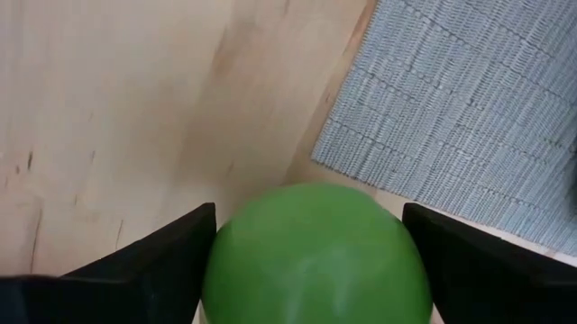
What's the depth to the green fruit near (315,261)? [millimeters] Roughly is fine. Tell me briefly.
In this image, the depth of the green fruit near (315,261) is roughly 72 millimeters.
